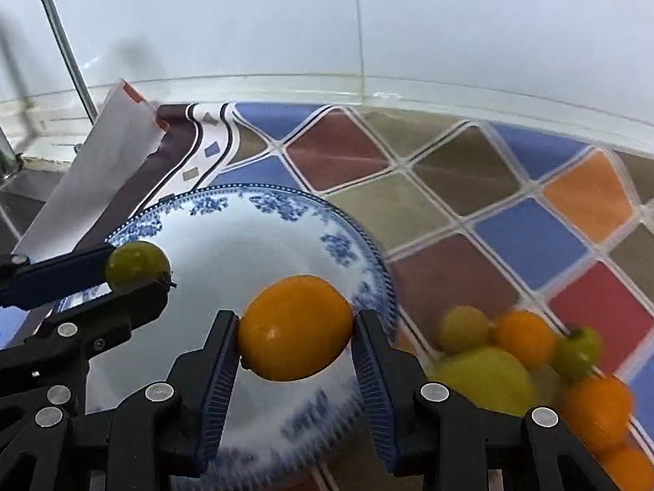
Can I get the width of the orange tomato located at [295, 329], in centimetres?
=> 3.6 centimetres
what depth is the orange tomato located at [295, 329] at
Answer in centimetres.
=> 10.7 centimetres
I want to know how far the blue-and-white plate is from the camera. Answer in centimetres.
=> 26.1 centimetres
